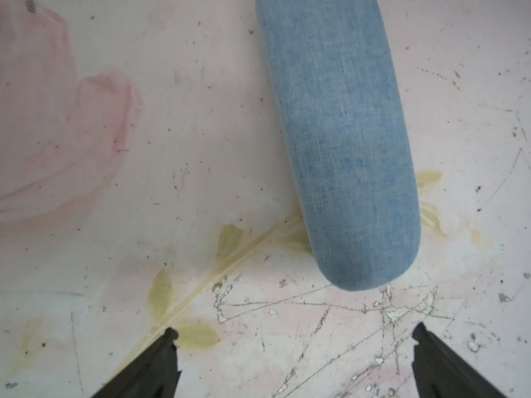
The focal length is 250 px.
The horizontal and vertical correction to target the blue case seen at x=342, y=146 is 20 mm right and 61 mm up.
The axial distance from the jaws to the blue case is 51 mm.
